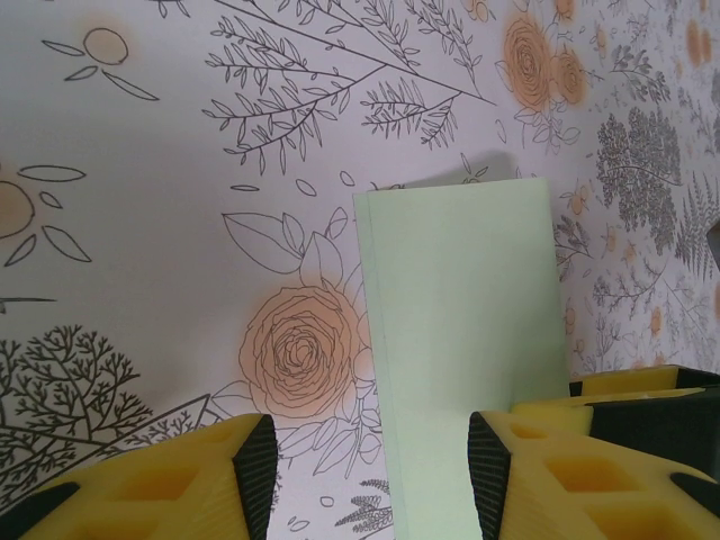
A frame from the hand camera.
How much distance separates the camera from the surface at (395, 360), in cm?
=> approx. 14.9 cm
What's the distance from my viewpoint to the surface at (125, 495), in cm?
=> approx. 6.4 cm
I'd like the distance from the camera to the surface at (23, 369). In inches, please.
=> approx. 3.4 in
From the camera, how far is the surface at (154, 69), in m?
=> approx. 0.102 m
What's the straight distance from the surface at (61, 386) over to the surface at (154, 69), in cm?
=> approx. 7.4 cm
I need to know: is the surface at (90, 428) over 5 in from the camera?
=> no
